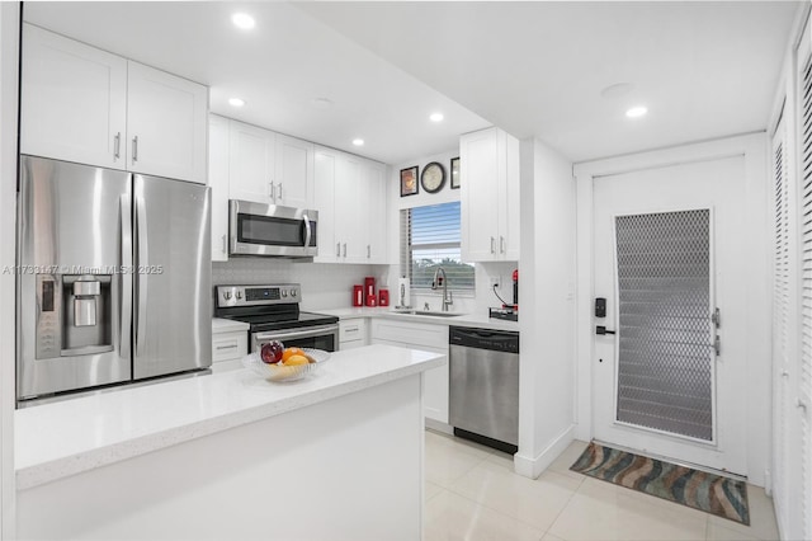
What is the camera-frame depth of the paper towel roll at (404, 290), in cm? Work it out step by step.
Edge pixels: (403, 276), (403, 308)
True size across the view ≈ 32.6 cm
Apparent size = 308 - 276 = 32 px
Focal length ≈ 410 px
Depth = focal length × true size / apparent size = 410 × 32.6 / 32 = 417.7 cm
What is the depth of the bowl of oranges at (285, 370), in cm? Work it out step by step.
Edge pixels: (242, 362), (330, 357)
True size across the view ≈ 26.2 cm
Apparent size = √((330 - 242)² + (362 - 357)²) = 88 px
Depth = focal length × true size / apparent size = 410 × 26.2 / 88 = 122.1 cm
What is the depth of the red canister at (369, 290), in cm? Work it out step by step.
Edge pixels: (369, 276), (370, 307)
True size across the view ≈ 34.0 cm
Apparent size = √((370 - 369)² + (307 - 276)²) = 31 px
Depth = focal length × true size / apparent size = 410 × 34.0 / 31 = 449.7 cm
